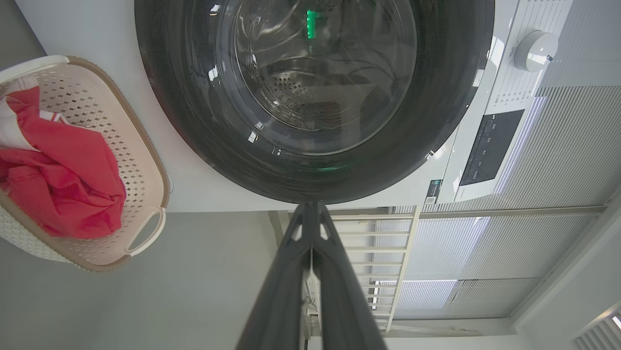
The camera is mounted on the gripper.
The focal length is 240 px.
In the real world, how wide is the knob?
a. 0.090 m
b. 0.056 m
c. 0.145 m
b.

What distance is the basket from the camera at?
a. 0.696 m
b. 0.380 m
b.

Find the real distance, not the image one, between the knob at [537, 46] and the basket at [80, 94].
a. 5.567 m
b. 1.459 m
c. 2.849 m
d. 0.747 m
d.

